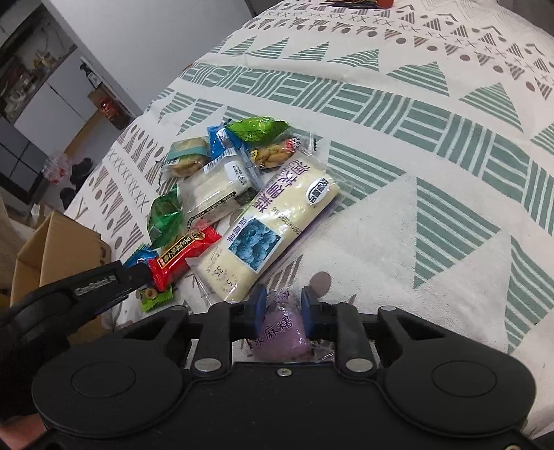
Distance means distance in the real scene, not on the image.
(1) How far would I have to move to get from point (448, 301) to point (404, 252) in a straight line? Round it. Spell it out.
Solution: four centimetres
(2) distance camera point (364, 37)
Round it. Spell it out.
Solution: twenty-eight centimetres
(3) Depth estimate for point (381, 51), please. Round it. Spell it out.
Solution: twenty-six centimetres
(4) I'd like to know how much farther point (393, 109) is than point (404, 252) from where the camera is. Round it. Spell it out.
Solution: six centimetres
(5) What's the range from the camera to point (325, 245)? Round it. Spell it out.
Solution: seventeen centimetres
